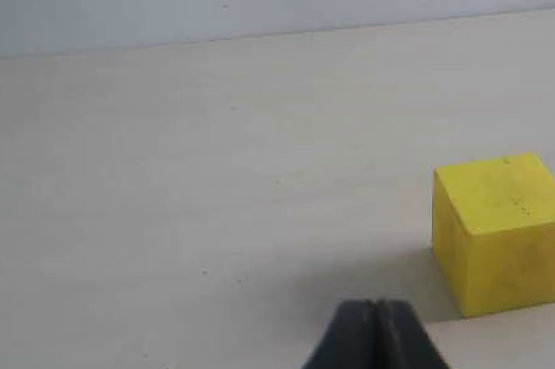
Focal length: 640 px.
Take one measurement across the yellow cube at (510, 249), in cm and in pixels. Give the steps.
True size ~ 8.1 cm
Edge pixels: (496, 158), (519, 307)
Apparent size = sqrt((519 - 496)**2 + (307 - 158)**2) = 151 px
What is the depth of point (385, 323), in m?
0.104
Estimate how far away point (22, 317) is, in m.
0.356
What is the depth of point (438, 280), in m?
0.366
